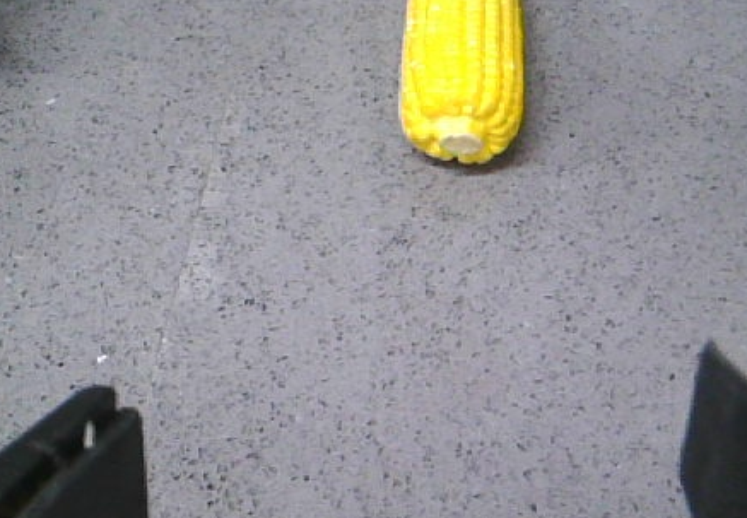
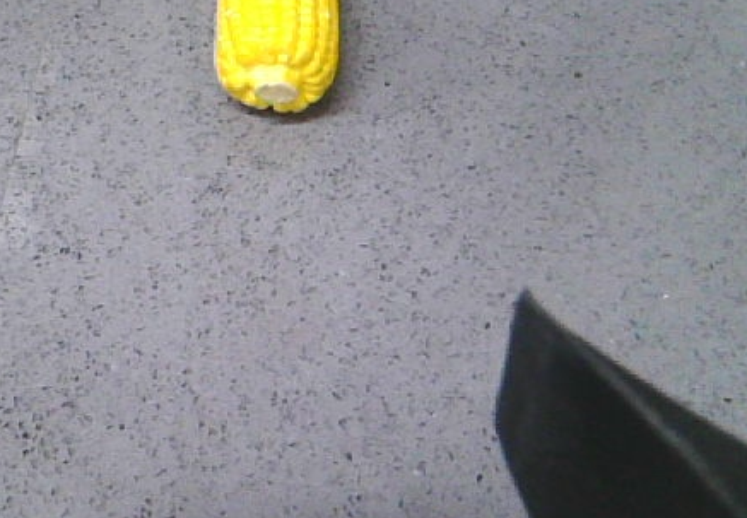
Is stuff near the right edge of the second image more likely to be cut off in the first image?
Yes.
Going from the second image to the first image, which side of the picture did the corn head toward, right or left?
Right.
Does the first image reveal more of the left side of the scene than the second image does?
Yes.
